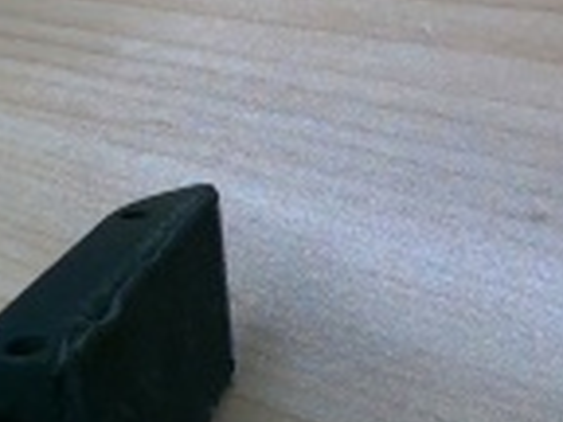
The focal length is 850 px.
**Question:** In this picture, how far from the camera is the spot at pixel <279, 330> in mm? Just the number.
**Answer:** 107

**Question:** Please report the distance between the lens and the spot at pixel <287, 134>. I need it in mm. Just the number.
**Answer:** 120

**Question:** Which lies at the greater depth: the spot at pixel <115, 150> or the spot at pixel <224, 298>?
**Answer:** spot at pixel <115, 150>

**Question:** Find out if the spot at pixel <549, 162> is farther than 50 mm from the camera
Write 1 for yes and 0 for no.
**Answer:** 1

**Question:** Let me know the depth of the spot at pixel <201, 369>. I need it in mm. Just the number.
**Answer:** 87

**Question:** The spot at pixel <283, 154> — depth in mm? Just the number.
**Answer:** 119

**Question:** How far apart are the spot at pixel <201, 369> and the spot at pixel <287, 134> in real space, point to point in mm? Just the number.
**Answer:** 43

